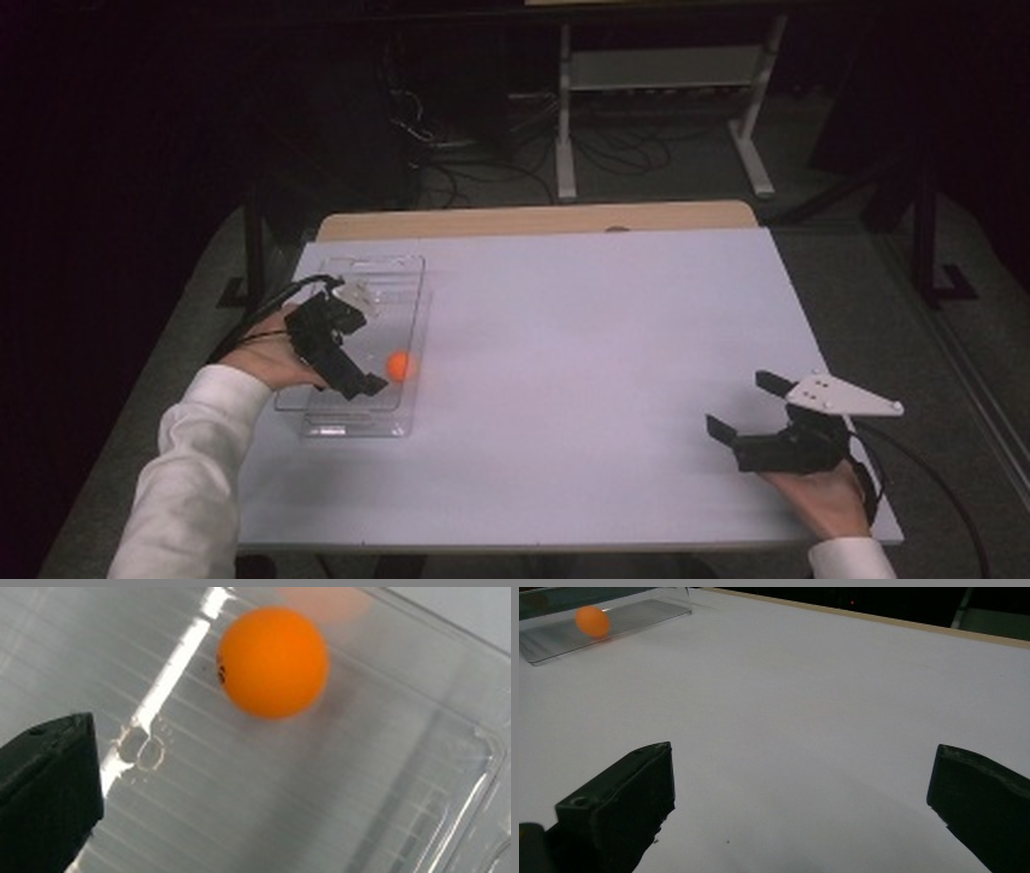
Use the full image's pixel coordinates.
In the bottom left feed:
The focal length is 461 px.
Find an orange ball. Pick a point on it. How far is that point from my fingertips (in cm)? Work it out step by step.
Where the fingertips would meet: pixel (326, 726), depth ≈ 11.2 cm
Orange ball: pixel (274, 662), depth ≈ 15.4 cm
Forward = object depth - fingertip depth = 15.4 - 11.2 = 4.2 cm
Right of the fingertips ≈ -1.3 cm
Down from the fingertips ≈ -1.9 cm
Distance = √(forward² + right² + down²) = √(4.2² + (-1.3)² + (-1.9)²) = 4.8 cm
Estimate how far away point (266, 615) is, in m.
0.16
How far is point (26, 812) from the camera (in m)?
0.06
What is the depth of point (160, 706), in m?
0.20
